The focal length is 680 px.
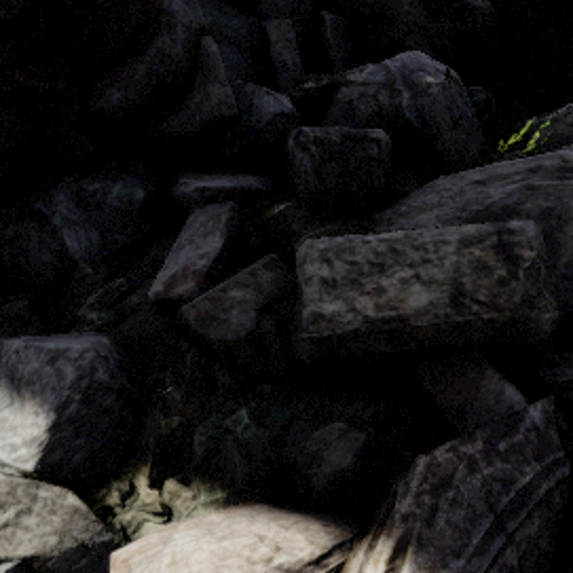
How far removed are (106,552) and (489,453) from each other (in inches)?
36.5

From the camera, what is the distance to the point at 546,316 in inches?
63.5

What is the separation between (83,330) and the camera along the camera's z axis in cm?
220

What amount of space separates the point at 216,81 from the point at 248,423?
1.62 m

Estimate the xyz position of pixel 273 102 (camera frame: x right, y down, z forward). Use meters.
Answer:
(-0.02, -0.71, 2.78)

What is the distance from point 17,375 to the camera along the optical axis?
1.84 m

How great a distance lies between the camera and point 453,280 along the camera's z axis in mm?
1711

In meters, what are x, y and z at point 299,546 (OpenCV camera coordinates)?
(0.03, 0.55, 1.38)

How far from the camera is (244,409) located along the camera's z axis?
5.83 ft

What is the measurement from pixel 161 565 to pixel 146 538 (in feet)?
0.61

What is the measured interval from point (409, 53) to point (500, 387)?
1729mm

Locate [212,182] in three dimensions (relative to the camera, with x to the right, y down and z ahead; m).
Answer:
(-0.23, -0.35, 2.47)

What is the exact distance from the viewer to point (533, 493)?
1.36 meters

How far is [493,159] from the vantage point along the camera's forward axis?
9.49 ft

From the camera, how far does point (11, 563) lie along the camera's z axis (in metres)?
1.54

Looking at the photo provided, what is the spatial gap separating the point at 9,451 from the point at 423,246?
1.15 meters

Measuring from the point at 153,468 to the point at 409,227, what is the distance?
1037 mm

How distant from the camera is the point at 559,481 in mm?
1394
